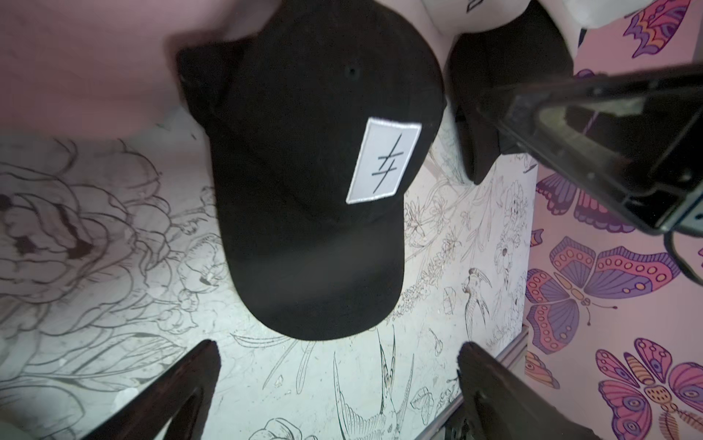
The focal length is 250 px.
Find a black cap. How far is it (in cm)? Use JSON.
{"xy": [316, 103], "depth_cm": 11.3}
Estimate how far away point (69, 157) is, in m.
0.105
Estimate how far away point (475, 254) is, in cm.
37.2
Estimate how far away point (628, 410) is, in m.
0.479
